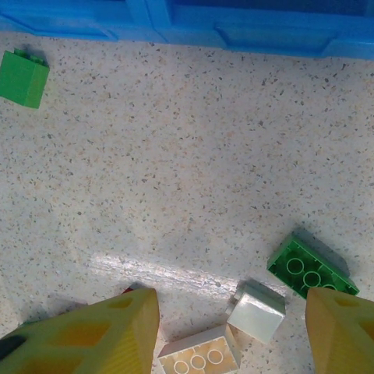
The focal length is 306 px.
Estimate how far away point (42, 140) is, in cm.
27.4
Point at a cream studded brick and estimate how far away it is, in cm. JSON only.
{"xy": [198, 353], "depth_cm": 25.4}
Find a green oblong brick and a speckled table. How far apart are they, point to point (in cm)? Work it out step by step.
Green oblong brick: pixel (314, 269), depth ≈ 23.2 cm
Speckled table: pixel (209, 156), depth ≈ 25.3 cm
Gap across the image ≈ 11.9 cm
Depth gap = 25.3 - 23.2 = 2.1 cm
Total distance = sqrt(gap across the image^2 + depth gap^2) = sqrt(11.9^2 + 2.1^2) = 12.1 cm
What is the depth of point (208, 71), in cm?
24.5
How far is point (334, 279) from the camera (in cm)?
23.7
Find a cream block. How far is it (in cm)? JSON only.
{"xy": [257, 312], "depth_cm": 24.7}
